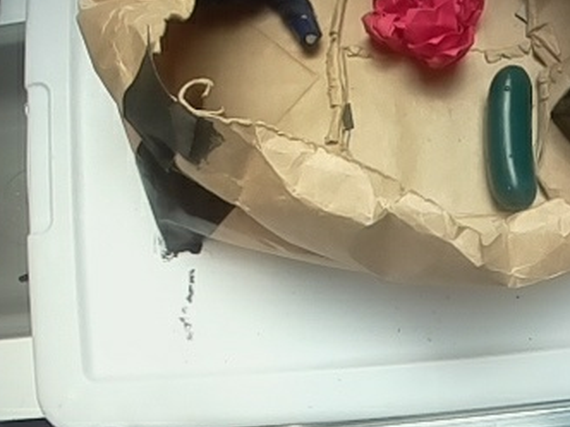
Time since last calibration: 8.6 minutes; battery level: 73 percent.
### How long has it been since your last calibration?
It has been 8.6 minutes since my last calibration.

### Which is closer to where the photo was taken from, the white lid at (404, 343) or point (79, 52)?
The white lid at (404, 343)

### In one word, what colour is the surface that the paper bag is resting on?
White

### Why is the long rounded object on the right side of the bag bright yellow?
It isn't yellow; it's dark green.

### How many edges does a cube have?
Twelve edges

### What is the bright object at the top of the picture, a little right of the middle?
It is a crumpled pinkish-red object that looks like a paper or fabric flower.

